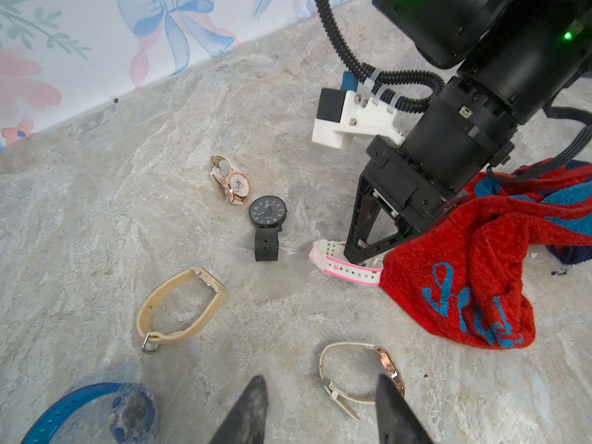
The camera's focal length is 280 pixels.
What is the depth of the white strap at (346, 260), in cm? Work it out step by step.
Real span ≈ 6.8 cm
Edges: (311, 249), (380, 272)
Span in pixels = √((380 - 311)² + (272 - 249)²) = 73 px
Depth = focal length · real span / span in pixels = 280 · 6.8 / 73 = 26.1 cm
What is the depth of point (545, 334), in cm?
24.6
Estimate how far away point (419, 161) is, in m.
0.180
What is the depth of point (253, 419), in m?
0.076
